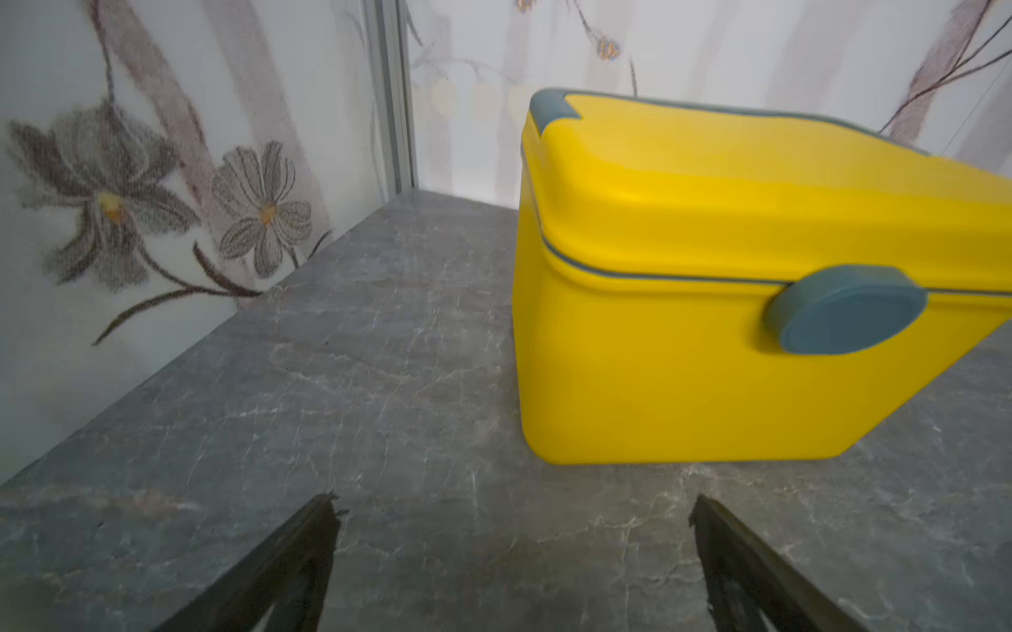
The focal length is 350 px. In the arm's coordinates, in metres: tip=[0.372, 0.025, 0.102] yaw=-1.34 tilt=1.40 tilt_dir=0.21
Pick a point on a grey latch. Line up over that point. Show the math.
Grey latch: pixel (845, 308)
Spot straight below the gripper: (492, 621)
Error right in the picture ≈ 0.105 m
Error up in the picture ≈ 0.046 m
Picture right, in the arm's axes = (cos(yaw), sin(yaw)) = (cos(-1.34), sin(-1.34)) = (0.229, -0.973)
Picture up, in the arm's axes = (-sin(yaw), cos(yaw)) = (0.973, 0.229)
Move = error right × picture right + error up × picture up = 0.105 × (0.229, -0.973) + 0.046 × (0.973, 0.229) = (0.069, -0.092) m
Target = tip + move = (0.372, 0.025) + (0.069, -0.092) = (0.441, -0.067) m
Length of the move = √(0.069² + (-0.092)²) = 0.115 m
Lined up before moving (within 0.02 m)? 0.115 ≥ 0.02, so no
